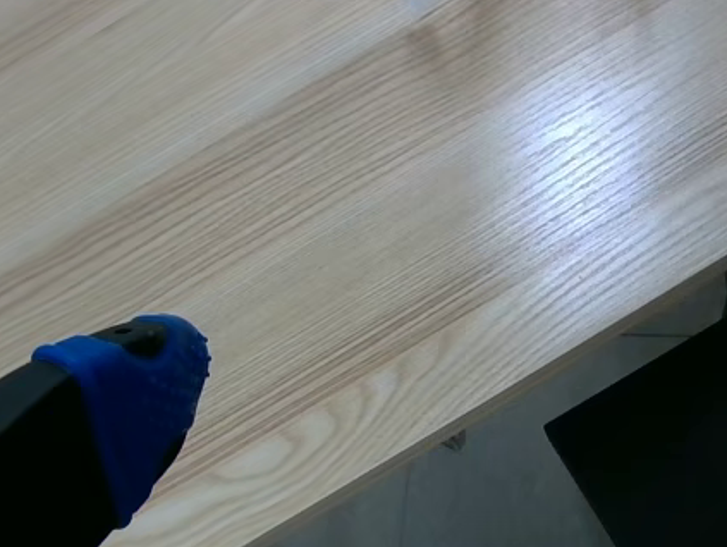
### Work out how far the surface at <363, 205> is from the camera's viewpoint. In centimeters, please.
Depth: 32cm.

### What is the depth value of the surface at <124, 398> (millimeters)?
I'd say 94mm.

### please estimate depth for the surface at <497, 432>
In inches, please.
38in or so.

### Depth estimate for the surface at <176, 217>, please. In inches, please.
I'd estimate 14in.

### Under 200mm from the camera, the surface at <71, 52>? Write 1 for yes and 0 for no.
0

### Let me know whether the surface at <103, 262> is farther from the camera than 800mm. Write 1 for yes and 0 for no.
0

